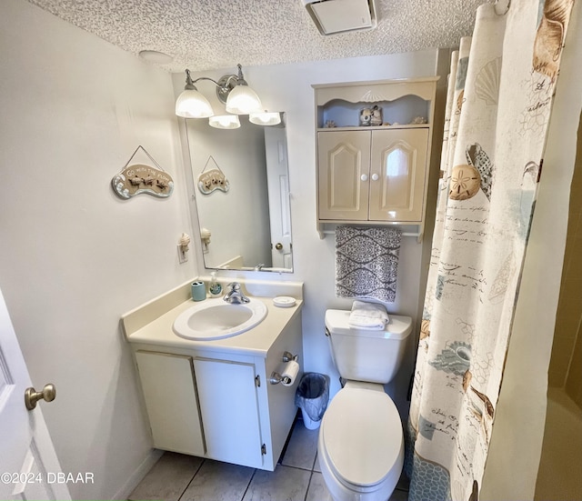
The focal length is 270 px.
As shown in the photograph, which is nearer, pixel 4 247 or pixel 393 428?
pixel 4 247

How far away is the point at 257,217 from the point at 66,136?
93 centimetres

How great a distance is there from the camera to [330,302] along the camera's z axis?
1.67 meters

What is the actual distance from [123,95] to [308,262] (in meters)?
1.24

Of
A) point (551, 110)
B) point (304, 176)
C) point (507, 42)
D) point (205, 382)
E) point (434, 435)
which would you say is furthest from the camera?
point (304, 176)

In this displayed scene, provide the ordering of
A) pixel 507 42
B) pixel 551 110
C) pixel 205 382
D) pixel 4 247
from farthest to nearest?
1. pixel 205 382
2. pixel 4 247
3. pixel 507 42
4. pixel 551 110

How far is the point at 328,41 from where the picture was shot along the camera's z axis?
3.91ft

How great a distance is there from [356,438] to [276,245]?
104 centimetres

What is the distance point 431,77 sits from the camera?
1175 millimetres

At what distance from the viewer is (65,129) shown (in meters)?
1.02

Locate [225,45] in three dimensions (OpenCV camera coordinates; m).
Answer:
(-0.29, -0.91, 1.20)

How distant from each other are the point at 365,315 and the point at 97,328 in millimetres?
1260

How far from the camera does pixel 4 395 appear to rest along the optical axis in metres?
0.66

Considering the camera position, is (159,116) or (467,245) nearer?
(467,245)

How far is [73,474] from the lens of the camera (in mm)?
1086

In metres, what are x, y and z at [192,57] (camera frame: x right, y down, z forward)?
(-0.48, -0.94, 1.33)

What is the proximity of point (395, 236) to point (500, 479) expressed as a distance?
101 centimetres

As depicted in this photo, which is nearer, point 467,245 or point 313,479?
point 467,245

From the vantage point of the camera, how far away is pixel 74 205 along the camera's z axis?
3.50 feet

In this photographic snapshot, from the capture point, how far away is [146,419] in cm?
145

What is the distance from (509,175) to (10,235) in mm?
1459

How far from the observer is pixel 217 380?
49.8 inches

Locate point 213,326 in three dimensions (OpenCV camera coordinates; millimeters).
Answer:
(-457, 449, 1602)
